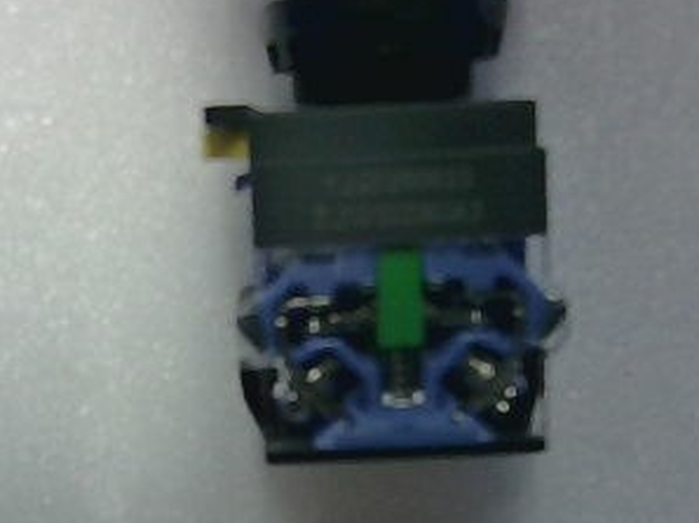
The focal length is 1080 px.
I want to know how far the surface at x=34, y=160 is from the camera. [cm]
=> The range from the camera to the surface at x=34, y=160 is 15.9 cm.
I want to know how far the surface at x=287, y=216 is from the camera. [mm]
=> Along the camera's viewing axis, the surface at x=287, y=216 is 125 mm out.
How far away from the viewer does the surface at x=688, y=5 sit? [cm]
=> The surface at x=688, y=5 lies at roughly 16.3 cm from the camera.
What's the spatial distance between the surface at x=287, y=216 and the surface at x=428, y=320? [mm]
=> The estimated distance from the surface at x=428, y=320 to the surface at x=287, y=216 is 20 mm.
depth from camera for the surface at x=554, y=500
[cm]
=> The surface at x=554, y=500 lies at roughly 16.6 cm from the camera.
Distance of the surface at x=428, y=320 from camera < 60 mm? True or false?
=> false
